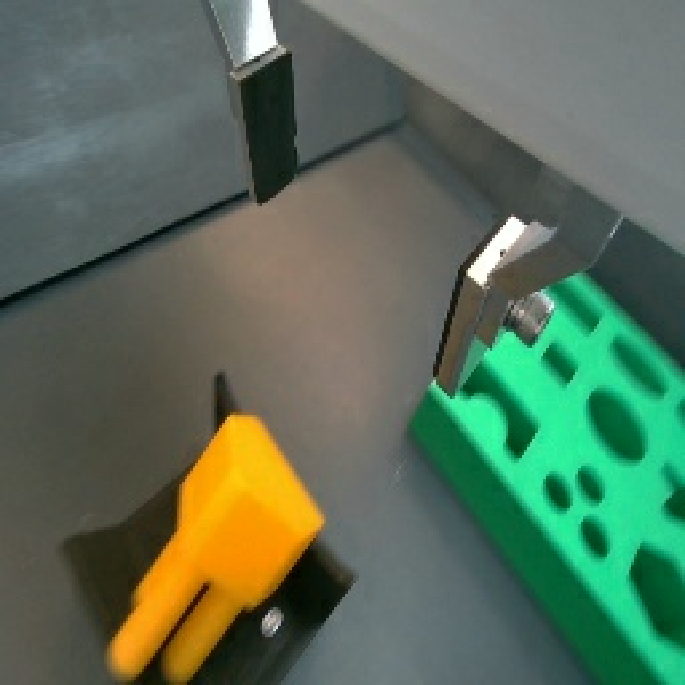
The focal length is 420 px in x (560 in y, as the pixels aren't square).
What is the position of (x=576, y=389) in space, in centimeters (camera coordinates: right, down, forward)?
(20.7, 3.0, 35.5)

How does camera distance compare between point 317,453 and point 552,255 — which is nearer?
point 552,255

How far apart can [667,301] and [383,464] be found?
355mm

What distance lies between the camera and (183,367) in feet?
1.09

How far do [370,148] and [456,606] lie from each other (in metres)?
0.42

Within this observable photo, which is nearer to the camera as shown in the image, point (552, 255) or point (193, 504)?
point (552, 255)

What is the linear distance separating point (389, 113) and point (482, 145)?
0.13 meters

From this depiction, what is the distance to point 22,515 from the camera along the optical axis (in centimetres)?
25.9

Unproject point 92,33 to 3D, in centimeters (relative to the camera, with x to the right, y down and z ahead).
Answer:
(-20.4, -19.5, 34.8)

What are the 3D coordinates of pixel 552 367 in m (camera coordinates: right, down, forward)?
(0.202, 0.018, 0.386)

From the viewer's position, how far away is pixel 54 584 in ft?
0.81

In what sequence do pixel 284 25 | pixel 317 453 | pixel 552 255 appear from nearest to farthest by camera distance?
pixel 552 255
pixel 317 453
pixel 284 25

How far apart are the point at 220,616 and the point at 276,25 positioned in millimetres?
444

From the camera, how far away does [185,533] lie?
7.52 inches

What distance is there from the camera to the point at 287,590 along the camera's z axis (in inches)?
10.56

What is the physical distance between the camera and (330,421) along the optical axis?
13.52 inches

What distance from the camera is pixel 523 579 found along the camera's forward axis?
1.032 feet

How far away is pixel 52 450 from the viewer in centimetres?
28.0

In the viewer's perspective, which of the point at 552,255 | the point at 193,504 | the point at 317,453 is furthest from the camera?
the point at 317,453

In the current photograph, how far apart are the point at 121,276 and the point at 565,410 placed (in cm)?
38.4

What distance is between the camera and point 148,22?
375 mm

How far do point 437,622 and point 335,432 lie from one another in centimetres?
12.6
